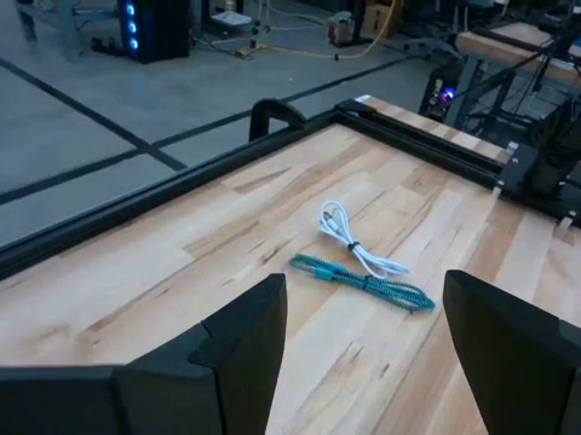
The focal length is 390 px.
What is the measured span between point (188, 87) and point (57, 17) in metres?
1.223

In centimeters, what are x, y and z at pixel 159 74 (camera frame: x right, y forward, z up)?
(-99.0, 309.4, 109.2)

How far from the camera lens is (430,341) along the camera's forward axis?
1.171ft

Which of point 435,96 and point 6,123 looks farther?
point 435,96

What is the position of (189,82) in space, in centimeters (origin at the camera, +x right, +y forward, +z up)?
(-75.1, 303.9, 101.5)

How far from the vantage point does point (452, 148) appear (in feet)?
2.194

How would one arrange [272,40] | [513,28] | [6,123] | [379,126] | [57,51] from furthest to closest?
[272,40]
[57,51]
[6,123]
[513,28]
[379,126]

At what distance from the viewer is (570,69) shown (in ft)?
4.843

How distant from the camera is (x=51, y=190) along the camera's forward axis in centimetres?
182.1

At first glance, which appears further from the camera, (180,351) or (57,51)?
(57,51)

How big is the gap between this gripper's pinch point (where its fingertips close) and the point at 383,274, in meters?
0.319

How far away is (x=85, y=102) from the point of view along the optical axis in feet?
8.388

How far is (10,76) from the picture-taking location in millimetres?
2724

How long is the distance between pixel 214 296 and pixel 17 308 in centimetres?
15.7

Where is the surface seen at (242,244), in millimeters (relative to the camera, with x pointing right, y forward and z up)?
(-51, 436, -30)

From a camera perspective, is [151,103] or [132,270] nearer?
[132,270]

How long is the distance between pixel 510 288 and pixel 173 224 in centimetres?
38.9

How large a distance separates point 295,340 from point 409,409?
0.109 m

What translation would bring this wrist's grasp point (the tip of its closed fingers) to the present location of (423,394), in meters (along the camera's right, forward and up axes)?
(0.089, 0.206, -0.127)

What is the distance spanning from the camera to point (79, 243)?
40.9 cm

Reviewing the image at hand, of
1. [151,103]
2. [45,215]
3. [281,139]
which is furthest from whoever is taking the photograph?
[151,103]

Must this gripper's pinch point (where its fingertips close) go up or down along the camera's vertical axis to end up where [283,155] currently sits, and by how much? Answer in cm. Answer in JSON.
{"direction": "up", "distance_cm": 11.5}

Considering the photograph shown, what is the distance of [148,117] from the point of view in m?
2.496

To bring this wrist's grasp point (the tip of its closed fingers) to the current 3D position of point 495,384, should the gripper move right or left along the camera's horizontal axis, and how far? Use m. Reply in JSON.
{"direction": "right", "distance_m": 0.021}

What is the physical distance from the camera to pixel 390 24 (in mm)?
4615

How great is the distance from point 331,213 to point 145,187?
8.66 inches

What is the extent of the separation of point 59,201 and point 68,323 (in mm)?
1644
